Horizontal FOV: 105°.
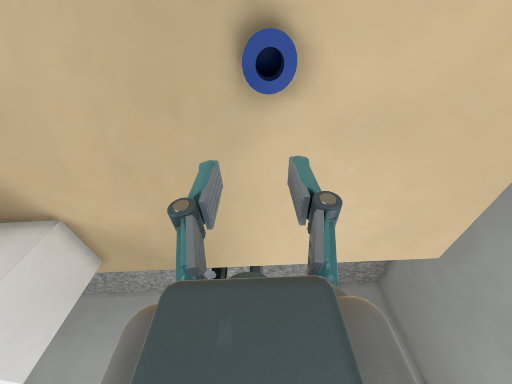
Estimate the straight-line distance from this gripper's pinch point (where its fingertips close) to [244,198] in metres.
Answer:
0.293

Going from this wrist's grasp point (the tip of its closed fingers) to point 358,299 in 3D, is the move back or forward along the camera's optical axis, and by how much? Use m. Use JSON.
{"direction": "back", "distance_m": 0.083}

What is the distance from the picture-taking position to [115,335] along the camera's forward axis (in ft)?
6.462

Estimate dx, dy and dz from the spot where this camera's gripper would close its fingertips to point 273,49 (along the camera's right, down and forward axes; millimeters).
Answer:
(24, -181, 120)

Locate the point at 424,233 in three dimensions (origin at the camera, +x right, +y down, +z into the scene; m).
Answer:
(0.443, 0.109, 0.514)

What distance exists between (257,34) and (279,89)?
6.5 centimetres

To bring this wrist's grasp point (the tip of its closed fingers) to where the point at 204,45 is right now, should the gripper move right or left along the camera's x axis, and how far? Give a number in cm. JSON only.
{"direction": "left", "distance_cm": 6.7}

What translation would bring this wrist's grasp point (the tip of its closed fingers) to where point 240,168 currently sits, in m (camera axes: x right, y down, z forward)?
(-0.029, -0.039, 0.242)

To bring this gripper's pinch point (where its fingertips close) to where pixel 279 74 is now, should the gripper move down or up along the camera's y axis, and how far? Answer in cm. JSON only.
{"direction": "up", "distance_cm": 14.7}

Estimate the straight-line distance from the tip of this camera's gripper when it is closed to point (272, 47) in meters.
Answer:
0.219

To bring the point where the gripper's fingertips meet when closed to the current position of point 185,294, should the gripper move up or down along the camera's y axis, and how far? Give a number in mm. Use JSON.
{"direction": "down", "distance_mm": 24}

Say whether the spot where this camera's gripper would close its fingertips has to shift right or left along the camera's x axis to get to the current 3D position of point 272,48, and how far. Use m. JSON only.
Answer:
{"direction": "right", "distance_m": 0.023}

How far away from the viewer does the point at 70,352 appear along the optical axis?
1881 mm

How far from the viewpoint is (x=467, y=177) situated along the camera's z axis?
0.400 meters

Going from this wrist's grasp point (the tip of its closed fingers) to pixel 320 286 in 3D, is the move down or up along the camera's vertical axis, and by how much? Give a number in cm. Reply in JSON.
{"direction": "down", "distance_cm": 2.3}

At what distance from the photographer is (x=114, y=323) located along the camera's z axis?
2.054 meters

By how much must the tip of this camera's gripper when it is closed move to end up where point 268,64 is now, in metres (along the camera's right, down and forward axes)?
(0.018, -0.168, 0.131)

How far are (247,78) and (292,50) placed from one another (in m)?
0.063

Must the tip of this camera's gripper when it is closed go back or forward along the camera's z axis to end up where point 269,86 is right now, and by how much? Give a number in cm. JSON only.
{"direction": "forward", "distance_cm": 12.3}

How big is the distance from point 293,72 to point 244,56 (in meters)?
0.065
